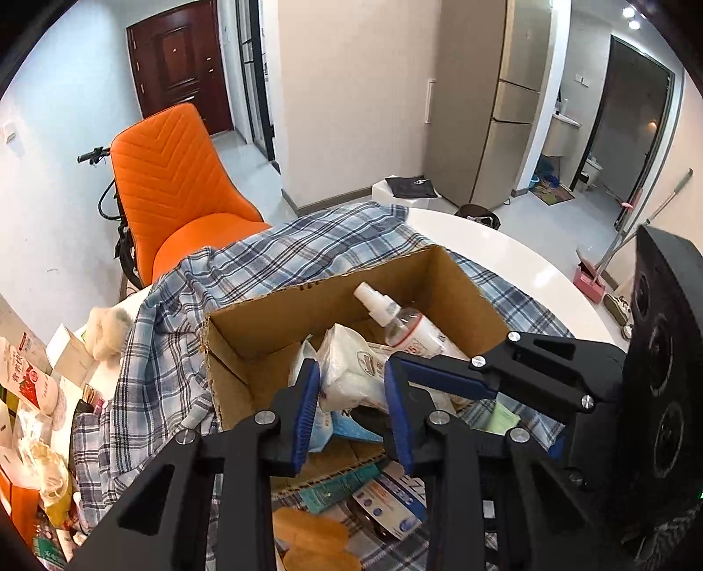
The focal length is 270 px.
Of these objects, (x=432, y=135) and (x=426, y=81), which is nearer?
(x=426, y=81)

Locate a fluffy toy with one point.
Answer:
[105, 329]

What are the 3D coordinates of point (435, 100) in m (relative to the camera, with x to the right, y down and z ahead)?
(0.531, -1.245, 1.322)

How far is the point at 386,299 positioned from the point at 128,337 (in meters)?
0.305

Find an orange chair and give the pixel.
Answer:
(175,185)

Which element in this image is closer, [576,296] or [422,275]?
[422,275]

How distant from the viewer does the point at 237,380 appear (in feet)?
0.684

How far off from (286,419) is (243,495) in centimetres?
3.4

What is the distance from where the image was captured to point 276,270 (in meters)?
0.340

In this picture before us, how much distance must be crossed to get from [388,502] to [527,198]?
2.554 m

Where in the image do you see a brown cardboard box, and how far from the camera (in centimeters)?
(263, 334), 22.4 centimeters

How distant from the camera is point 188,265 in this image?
323mm

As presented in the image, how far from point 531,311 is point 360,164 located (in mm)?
1538

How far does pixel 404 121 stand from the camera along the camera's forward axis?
1.427 meters

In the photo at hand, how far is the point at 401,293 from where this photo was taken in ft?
0.879

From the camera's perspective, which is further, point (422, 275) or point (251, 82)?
point (251, 82)

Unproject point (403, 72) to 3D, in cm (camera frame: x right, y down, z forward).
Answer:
(29.9, -130.5, 114.3)

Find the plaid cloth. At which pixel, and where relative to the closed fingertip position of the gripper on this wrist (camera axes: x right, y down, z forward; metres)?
(175, 329), offset (-0.214, 0.005, 0.147)

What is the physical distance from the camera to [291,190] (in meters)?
1.530

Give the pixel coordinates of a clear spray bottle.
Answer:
(395,320)

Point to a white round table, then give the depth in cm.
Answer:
(505, 245), 38.5 cm

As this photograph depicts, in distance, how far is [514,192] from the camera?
1821 mm

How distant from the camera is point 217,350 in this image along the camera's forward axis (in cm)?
17.9
